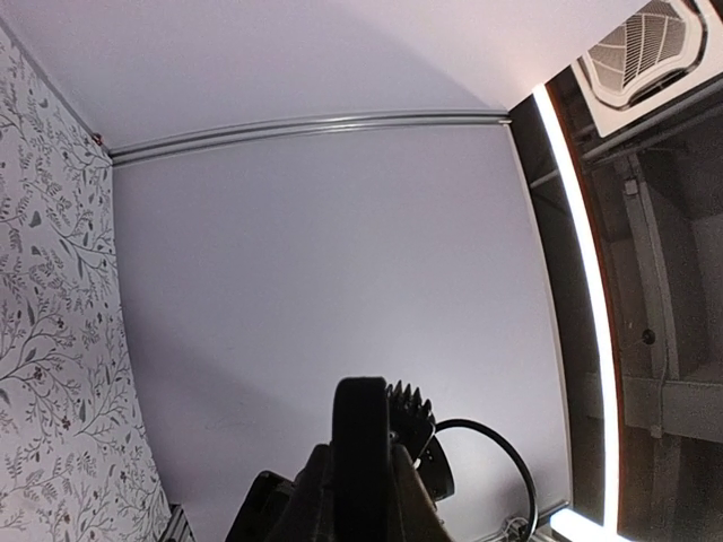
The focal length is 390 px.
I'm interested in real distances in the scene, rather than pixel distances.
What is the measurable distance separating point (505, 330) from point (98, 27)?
3.077 ft

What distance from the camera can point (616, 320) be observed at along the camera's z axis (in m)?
2.391

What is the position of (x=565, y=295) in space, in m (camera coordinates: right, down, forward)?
(1.538, 0.218, 2.577)

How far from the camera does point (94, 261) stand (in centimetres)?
52.2

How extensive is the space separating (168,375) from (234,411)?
0.475ft

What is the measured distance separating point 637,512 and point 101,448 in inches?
129.55

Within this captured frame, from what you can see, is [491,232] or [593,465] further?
[593,465]

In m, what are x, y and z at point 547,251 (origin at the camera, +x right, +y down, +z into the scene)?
(1.422, -0.110, 2.663)

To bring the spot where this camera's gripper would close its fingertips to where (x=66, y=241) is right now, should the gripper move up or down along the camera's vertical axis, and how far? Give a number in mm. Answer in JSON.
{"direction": "up", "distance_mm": 87}

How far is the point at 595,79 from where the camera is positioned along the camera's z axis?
5.425 ft

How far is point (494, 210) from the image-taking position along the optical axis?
2.842 ft

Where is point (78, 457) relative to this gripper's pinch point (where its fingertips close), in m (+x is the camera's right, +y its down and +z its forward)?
(-0.342, 0.183, 0.252)

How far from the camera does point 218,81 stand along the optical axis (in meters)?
0.565

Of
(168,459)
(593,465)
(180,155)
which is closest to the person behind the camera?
(168,459)

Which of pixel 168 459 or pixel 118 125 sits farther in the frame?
pixel 168 459

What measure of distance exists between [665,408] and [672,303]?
2.130ft

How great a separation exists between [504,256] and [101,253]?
832 millimetres

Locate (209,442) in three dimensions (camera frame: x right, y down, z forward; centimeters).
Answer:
(-28.9, 34.3, 66.0)

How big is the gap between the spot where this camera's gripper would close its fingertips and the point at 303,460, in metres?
0.697

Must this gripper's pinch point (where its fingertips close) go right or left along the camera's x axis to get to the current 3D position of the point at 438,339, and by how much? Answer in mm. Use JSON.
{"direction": "right", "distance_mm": 170}

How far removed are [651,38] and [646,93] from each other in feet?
0.896

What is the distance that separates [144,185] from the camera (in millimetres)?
698

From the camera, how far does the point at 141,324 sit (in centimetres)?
66.0

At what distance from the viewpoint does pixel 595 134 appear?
195.0 cm

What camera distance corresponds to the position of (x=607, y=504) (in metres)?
1.772

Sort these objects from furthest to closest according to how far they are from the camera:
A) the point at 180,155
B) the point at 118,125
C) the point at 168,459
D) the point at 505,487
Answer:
the point at 505,487, the point at 180,155, the point at 168,459, the point at 118,125
